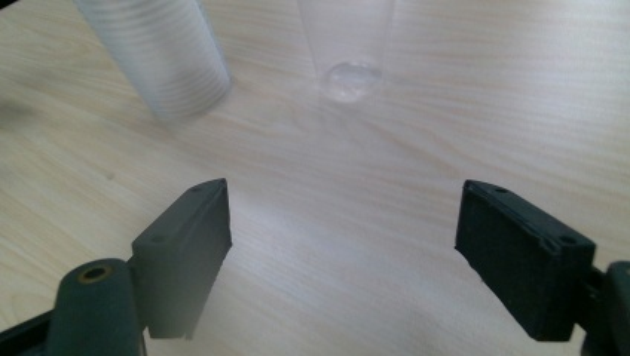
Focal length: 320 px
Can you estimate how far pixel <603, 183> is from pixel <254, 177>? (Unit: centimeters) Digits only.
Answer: 19.2
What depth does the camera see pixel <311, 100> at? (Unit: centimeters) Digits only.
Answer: 23.7
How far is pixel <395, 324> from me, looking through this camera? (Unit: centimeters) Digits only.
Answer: 14.2
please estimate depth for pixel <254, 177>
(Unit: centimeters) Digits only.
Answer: 20.2
